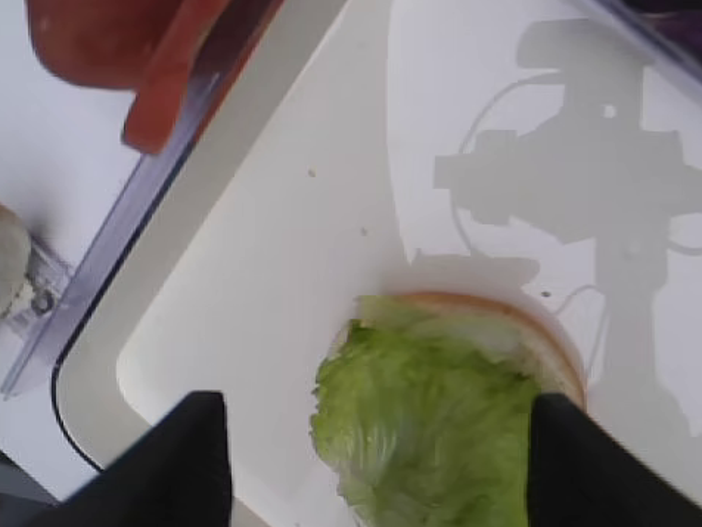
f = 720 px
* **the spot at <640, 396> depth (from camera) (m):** 0.229
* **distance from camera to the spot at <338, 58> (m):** 0.228
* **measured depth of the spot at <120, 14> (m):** 0.190
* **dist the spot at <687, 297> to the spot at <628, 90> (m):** 0.065
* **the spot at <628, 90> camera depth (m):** 0.205
